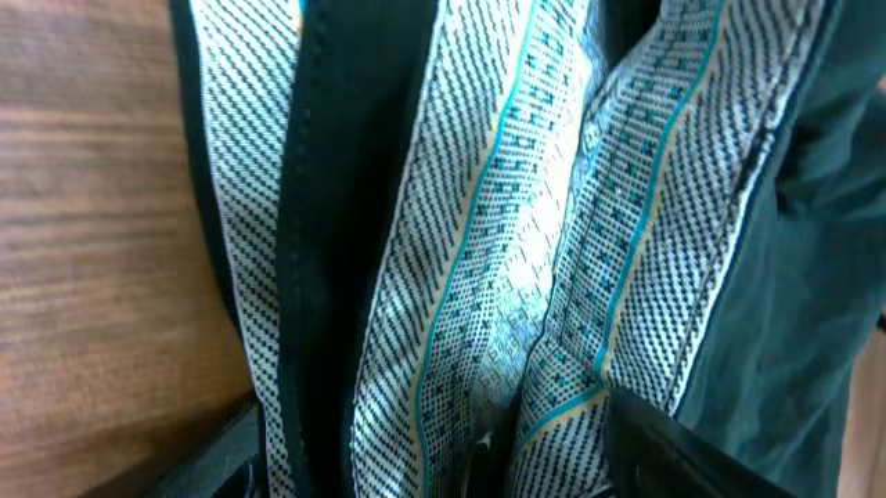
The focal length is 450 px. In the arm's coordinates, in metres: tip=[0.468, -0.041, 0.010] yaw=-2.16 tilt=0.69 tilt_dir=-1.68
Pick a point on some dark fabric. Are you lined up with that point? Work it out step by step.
Dark fabric: pixel (327, 255)
Spot straight below the gripper: (417, 392)
Gap right in the picture: about -0.018 m
Gap up in the picture: about 0.032 m
Picture right, in the arm's axes = (cos(yaw), sin(yaw)) = (cos(-2.16), sin(-2.16)) = (-0.556, -0.831)
Picture up, in the arm's axes = (-sin(yaw), cos(yaw)) = (0.831, -0.556)
Move = gap right * picture right + gap up * picture up = -0.018 * (-0.556, -0.831) + 0.032 * (0.831, -0.556) = (0.037, -0.003) m
Goal = tip + move = (0.468, -0.041) + (0.037, -0.003) = (0.505, -0.044) m
Distance to move = sqrt(0.037^2 + (-0.003)^2) = 0.037 m
Lined up (within 0.02 m)? 0.037 >= 0.02, so no
